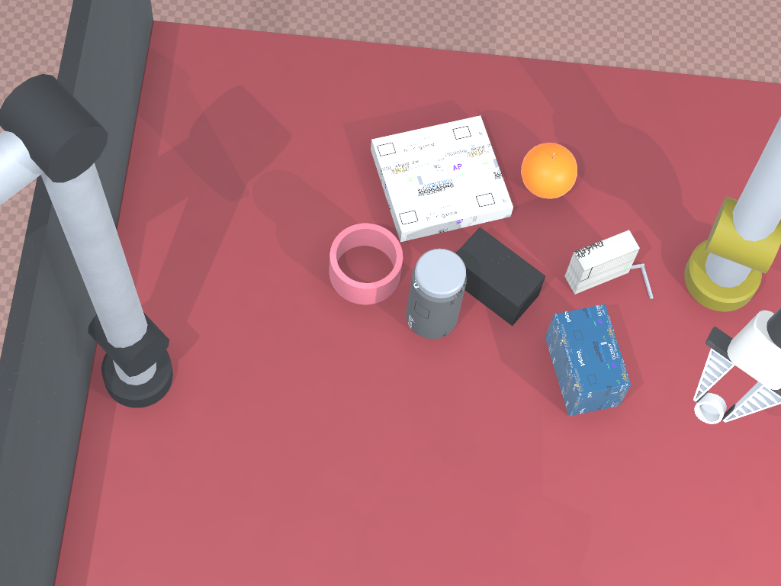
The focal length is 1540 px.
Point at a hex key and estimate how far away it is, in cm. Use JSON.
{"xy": [644, 277], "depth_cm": 199.4}
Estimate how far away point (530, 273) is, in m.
1.923
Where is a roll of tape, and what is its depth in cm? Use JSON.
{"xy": [369, 239], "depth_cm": 197.6}
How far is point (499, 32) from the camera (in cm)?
309.9
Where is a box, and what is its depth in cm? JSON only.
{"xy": [441, 178], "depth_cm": 200.9}
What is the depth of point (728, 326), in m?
1.975
